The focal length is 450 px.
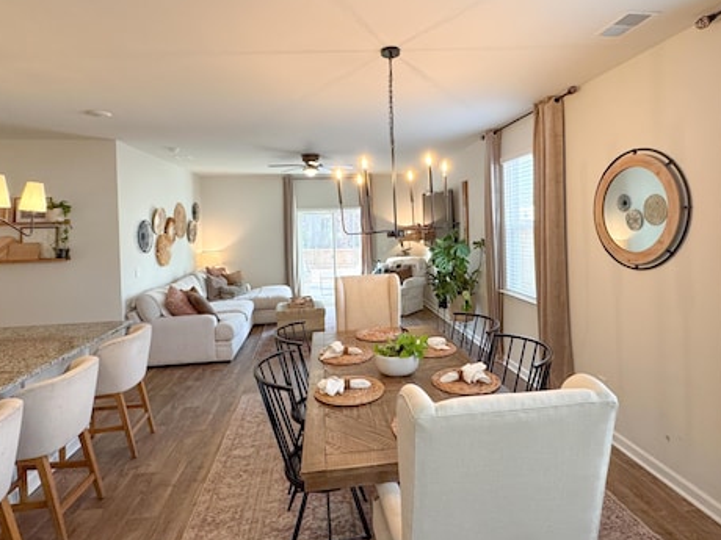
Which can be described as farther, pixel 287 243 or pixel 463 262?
pixel 287 243

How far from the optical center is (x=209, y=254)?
8.67 m

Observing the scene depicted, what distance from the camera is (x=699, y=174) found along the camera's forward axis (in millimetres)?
2350

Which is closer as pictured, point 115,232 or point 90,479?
point 90,479

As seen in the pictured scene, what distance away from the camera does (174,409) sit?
4.26m

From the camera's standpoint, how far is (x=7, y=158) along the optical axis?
5.03 metres

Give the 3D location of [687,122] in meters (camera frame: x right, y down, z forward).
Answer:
(1.82, -0.82, 2.38)

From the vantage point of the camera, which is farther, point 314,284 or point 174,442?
point 314,284

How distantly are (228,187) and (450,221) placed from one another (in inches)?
191

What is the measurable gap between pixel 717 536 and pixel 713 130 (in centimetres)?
205

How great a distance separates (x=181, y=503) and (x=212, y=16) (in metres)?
2.73

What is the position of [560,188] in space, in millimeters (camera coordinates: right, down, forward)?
(1646, -679, 3602)

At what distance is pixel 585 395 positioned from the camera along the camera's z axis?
1221 millimetres

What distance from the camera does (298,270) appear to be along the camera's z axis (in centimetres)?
918

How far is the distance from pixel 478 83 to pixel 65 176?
458 centimetres

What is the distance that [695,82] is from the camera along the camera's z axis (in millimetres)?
2297

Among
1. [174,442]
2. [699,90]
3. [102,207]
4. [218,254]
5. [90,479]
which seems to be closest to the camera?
[699,90]

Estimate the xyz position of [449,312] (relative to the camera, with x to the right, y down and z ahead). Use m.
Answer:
(1.37, 0.62, 6.96)

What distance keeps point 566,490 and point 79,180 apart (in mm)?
5578

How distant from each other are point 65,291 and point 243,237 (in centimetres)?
403

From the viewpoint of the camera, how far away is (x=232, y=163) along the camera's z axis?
7098 mm

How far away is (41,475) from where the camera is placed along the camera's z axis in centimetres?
240

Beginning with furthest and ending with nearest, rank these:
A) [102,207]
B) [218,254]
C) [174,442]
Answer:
[218,254]
[102,207]
[174,442]
